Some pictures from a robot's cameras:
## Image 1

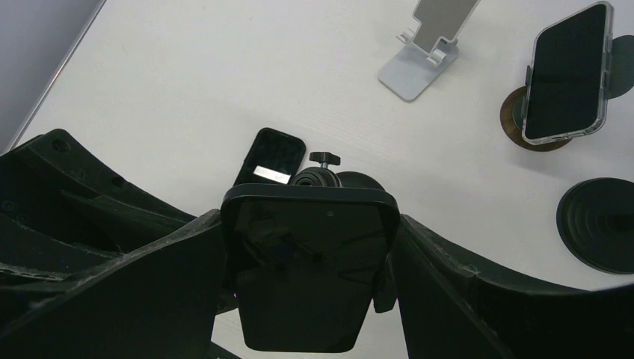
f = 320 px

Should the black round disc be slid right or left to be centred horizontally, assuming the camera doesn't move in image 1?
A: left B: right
A
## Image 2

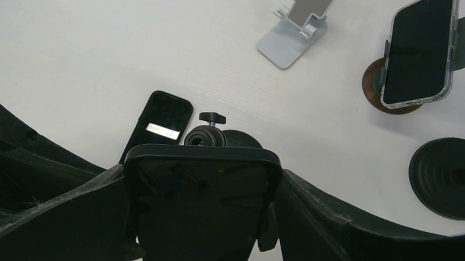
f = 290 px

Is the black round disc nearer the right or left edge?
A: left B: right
B
